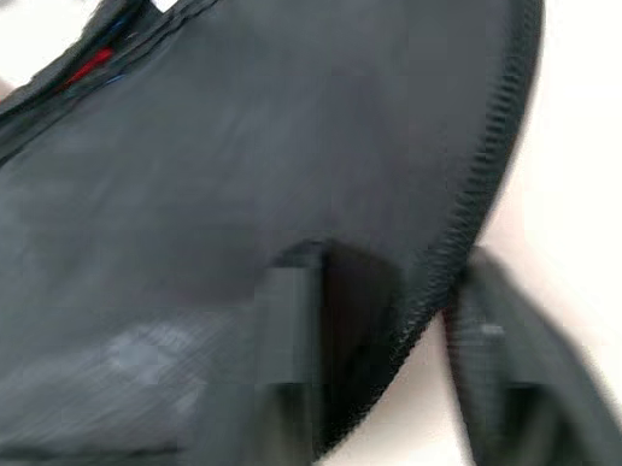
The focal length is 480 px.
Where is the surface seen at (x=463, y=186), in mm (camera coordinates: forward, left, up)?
(83, -27, 8)

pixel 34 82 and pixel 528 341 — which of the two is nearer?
pixel 528 341

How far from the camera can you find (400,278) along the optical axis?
0.283 feet

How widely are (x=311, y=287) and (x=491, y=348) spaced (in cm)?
2.8

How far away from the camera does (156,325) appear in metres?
0.113

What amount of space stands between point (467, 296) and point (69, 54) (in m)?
0.141

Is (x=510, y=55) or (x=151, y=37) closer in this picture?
(x=510, y=55)

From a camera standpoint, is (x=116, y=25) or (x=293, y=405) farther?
(x=116, y=25)

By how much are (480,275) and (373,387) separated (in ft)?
0.087

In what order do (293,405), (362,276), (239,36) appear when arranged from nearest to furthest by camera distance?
1. (293,405)
2. (362,276)
3. (239,36)

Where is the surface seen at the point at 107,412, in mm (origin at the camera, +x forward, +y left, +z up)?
(112, 47, -41)

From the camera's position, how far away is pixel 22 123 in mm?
150

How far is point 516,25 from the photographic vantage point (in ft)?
0.287

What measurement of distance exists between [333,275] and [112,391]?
0.203 ft

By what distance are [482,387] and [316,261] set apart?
0.032 metres

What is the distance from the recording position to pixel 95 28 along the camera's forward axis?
0.480ft

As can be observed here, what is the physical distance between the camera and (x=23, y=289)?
0.133 metres

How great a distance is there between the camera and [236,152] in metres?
0.121

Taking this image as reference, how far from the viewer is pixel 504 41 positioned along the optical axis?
0.087m

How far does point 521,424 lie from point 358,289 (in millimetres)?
35

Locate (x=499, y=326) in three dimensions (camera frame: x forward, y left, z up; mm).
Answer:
(69, -27, -14)

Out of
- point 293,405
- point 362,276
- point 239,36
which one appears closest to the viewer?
point 293,405

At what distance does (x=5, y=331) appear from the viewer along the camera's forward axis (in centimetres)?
13.0
